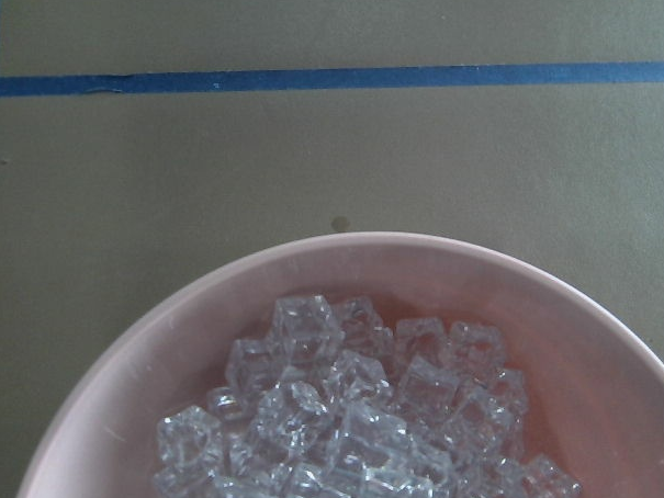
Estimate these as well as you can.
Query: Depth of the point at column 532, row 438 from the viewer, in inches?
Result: 7.8 in
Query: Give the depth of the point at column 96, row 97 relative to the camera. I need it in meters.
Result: 0.249 m
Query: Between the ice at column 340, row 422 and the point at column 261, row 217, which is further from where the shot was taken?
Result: the point at column 261, row 217
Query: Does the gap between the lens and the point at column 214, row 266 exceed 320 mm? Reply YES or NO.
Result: NO
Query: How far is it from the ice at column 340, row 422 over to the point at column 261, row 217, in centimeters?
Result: 10.3 cm
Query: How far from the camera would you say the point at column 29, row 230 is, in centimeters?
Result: 24.2 cm
